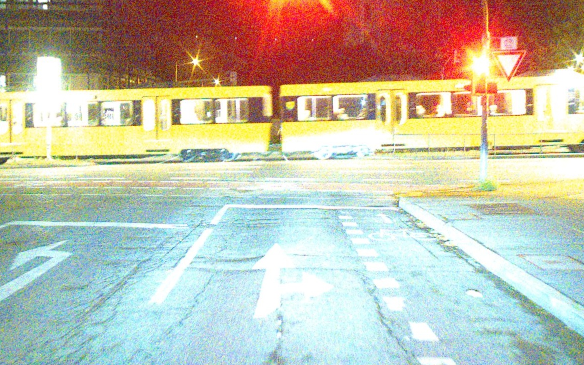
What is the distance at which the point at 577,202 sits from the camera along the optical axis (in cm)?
1445

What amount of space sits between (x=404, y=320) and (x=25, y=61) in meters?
69.9

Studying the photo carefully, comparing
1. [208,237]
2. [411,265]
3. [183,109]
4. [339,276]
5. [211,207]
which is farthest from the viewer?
[183,109]

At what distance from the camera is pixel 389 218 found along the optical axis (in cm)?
1383

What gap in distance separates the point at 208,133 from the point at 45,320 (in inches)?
1269

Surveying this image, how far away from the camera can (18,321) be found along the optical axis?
6.33m

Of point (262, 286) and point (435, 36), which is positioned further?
point (435, 36)

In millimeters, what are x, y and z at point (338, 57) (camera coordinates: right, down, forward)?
(4062, -10440, 70234)

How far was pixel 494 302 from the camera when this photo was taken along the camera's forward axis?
7262mm

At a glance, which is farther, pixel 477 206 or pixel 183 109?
pixel 183 109

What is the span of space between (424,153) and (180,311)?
29402 mm

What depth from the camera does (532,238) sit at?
402 inches

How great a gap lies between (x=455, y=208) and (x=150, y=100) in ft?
87.3

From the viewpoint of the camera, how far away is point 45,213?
46.3ft

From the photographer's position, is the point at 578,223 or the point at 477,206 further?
the point at 477,206

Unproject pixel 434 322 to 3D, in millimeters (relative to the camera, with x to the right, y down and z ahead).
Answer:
(1142, 1060, 6500)

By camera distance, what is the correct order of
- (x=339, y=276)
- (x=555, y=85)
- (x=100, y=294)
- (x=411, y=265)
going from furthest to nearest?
(x=555, y=85) > (x=411, y=265) > (x=339, y=276) > (x=100, y=294)

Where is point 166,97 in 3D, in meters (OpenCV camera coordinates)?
(-6.02, -3.85, 38.56)

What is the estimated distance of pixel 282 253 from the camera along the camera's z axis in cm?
979

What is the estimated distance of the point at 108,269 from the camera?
8653 millimetres

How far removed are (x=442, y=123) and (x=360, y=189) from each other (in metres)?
17.7

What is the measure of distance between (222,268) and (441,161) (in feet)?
82.9

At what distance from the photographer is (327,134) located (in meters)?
37.8
